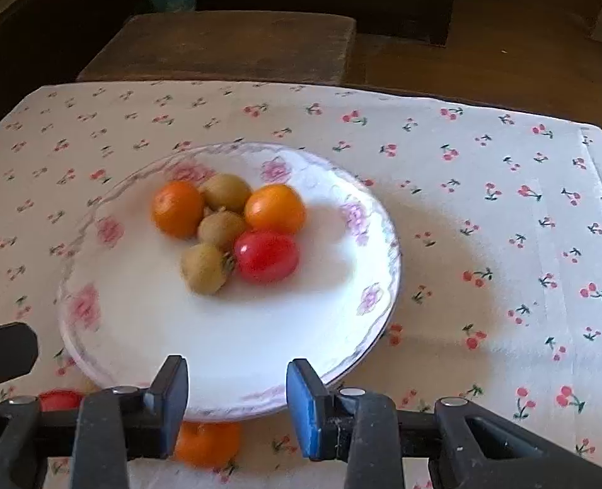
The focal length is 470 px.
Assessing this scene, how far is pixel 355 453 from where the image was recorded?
7.3cm

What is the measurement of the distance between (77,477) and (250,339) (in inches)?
7.24

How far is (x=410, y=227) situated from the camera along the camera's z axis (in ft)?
0.97

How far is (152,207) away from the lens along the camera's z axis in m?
0.27

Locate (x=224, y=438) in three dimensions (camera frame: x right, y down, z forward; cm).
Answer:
(-3.3, 8.8, 19.7)

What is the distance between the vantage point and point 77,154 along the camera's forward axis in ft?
1.17

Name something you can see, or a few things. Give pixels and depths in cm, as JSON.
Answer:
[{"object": "plate", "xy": [369, 263], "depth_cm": 25.4}]

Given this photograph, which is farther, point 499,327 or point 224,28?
point 224,28

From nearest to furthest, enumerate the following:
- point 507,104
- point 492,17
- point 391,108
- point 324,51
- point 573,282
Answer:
point 573,282, point 391,108, point 324,51, point 507,104, point 492,17

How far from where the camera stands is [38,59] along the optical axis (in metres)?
0.49

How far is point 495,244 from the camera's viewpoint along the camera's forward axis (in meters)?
0.28

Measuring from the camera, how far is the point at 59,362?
9.34 inches

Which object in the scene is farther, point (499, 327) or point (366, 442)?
point (499, 327)

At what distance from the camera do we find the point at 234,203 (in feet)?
0.91

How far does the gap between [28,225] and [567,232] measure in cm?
38.3

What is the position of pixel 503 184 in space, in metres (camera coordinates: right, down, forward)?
(0.148, -0.044, 0.317)

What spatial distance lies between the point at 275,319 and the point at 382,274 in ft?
0.20

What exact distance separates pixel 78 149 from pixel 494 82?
2.600 feet
